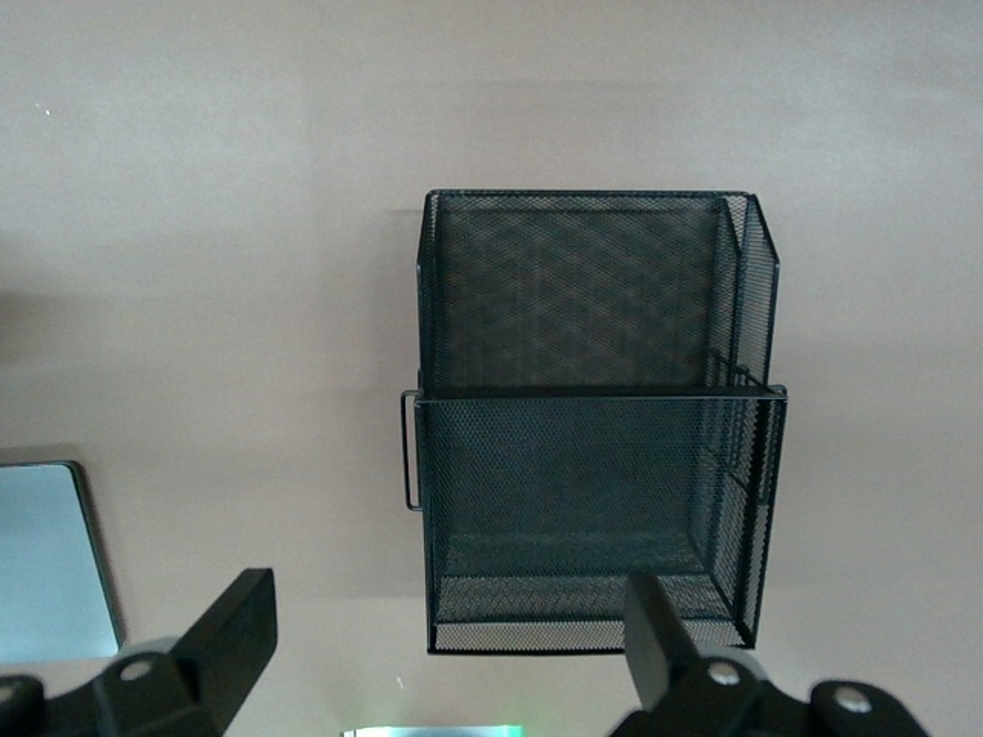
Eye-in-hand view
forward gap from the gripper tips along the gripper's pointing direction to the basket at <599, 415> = 15.1in
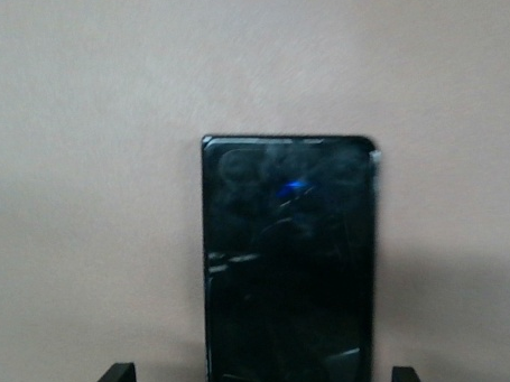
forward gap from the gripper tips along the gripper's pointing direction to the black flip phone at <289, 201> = 0.9in
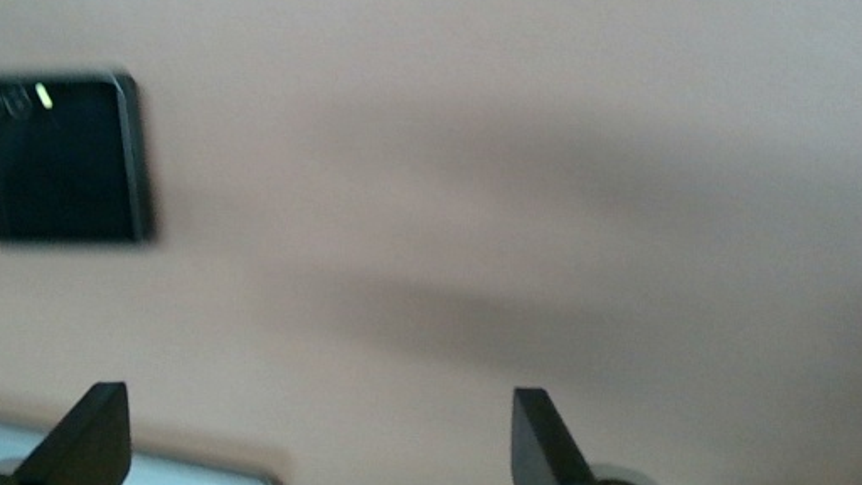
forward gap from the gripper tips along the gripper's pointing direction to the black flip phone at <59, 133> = 5.6in
